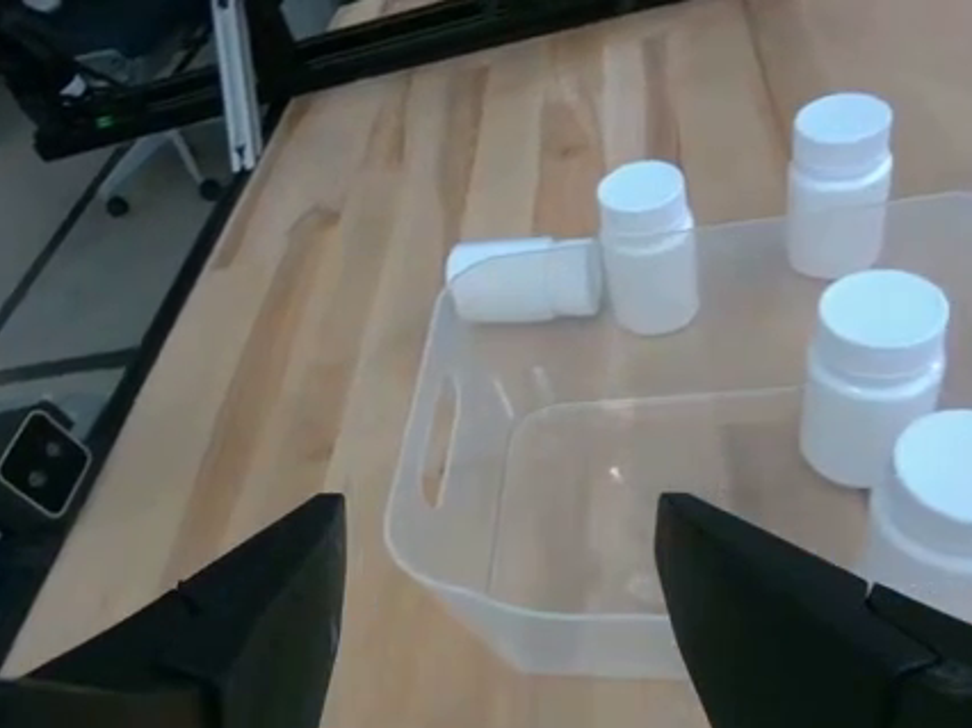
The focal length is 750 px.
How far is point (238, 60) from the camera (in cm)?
59.3
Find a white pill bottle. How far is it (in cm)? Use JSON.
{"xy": [840, 174], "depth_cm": 30.1}
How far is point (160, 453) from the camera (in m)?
0.398
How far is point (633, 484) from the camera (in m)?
0.300
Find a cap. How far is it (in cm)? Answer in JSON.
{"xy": [845, 122], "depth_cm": 29.8}
